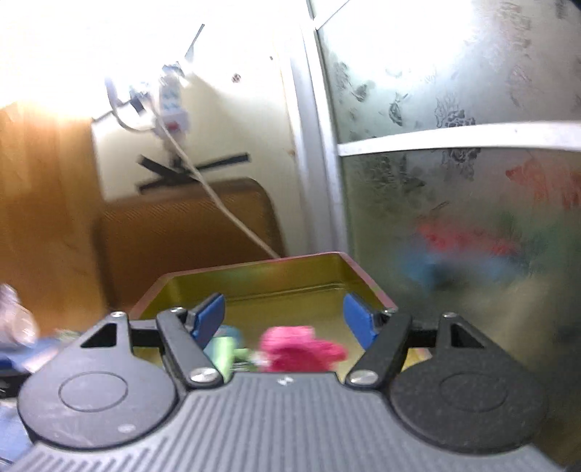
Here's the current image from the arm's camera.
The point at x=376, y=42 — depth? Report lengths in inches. 12.3 inches
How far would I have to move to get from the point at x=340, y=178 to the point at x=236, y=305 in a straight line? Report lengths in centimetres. 30.5 centimetres
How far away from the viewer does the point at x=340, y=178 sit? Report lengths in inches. 20.3 inches
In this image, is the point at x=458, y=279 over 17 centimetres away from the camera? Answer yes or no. yes
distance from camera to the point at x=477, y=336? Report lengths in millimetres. 65 millimetres
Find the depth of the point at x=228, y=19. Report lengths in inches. 18.5 inches
